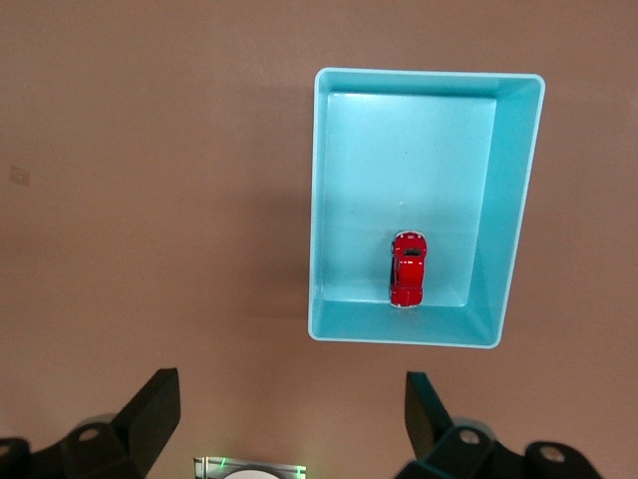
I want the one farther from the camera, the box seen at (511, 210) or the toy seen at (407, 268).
The toy.
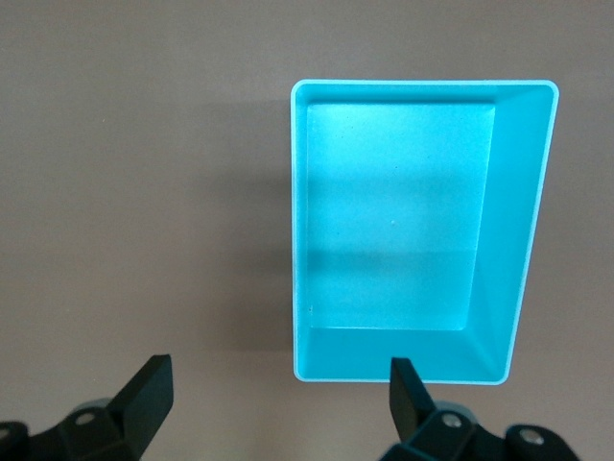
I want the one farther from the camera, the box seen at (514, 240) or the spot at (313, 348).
The spot at (313, 348).
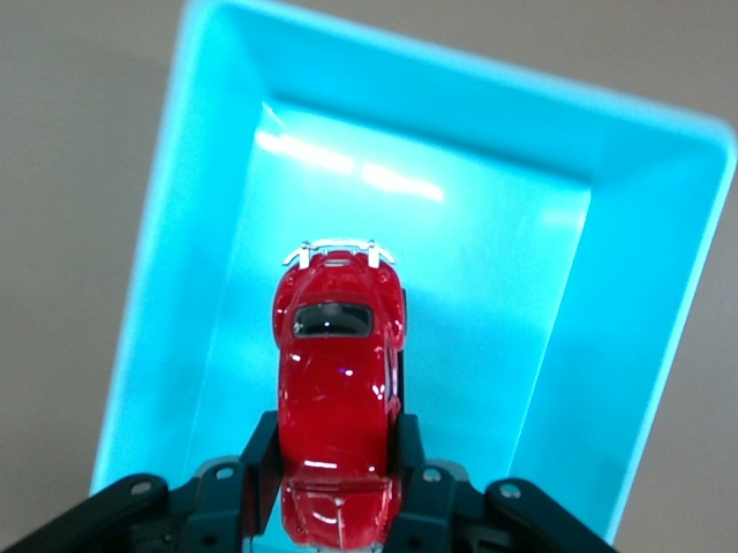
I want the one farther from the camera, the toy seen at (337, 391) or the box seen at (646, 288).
The box.
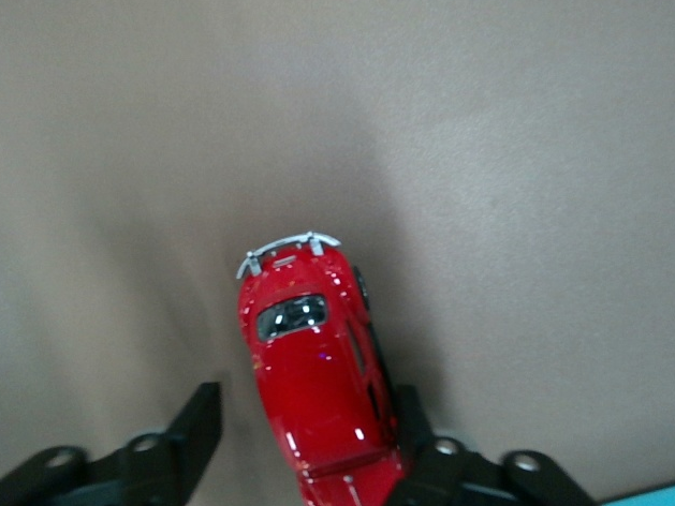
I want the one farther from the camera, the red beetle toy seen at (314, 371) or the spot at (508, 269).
The spot at (508, 269).
